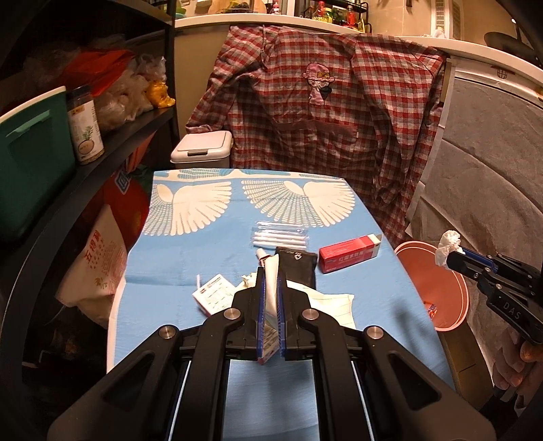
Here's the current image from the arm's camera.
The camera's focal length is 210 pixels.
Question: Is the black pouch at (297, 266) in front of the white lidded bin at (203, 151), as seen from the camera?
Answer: Yep

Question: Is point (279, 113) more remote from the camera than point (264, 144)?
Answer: Nope

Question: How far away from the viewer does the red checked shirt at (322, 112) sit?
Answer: 0.634 metres

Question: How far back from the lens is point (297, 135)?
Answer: 0.722 metres

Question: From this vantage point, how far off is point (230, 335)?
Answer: 0.070 metres

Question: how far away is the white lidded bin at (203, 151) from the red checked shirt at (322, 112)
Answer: 0.420 metres

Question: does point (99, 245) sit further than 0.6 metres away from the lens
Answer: Nope

